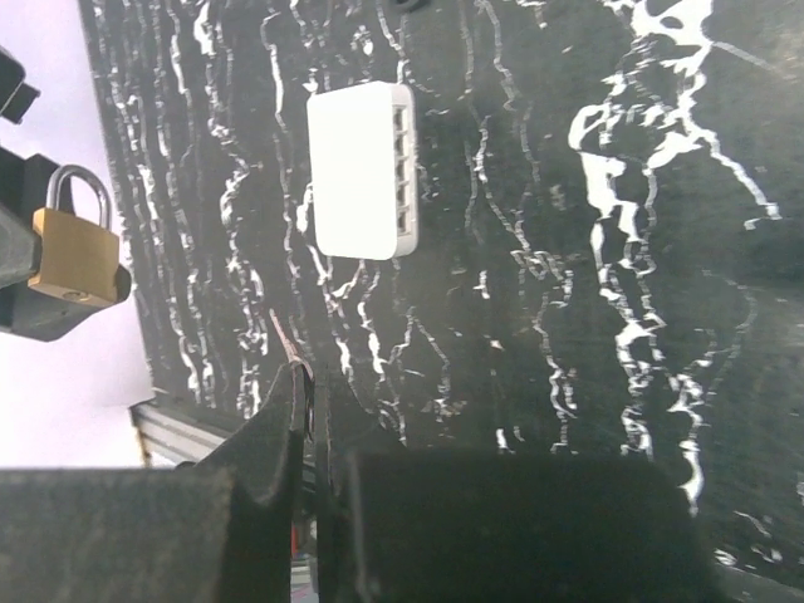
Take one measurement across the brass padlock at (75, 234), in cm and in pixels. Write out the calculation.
Actual size: about 3.3 cm
Endpoints: (35, 232), (117, 238)
Size in the image = sqrt((117 - 35)^2 + (238 - 232)^2) = 82 px
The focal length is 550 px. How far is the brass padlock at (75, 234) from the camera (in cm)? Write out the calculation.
Distance from the camera = focal length * actual size / size in the image = 550 * 3.3 / 82 = 22.1 cm
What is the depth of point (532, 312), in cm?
29.2
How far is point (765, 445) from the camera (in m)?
0.226
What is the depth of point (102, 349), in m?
0.729
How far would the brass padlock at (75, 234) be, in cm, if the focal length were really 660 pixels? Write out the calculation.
Distance from the camera = focal length * actual size / size in the image = 660 * 3.3 / 82 = 26.6 cm
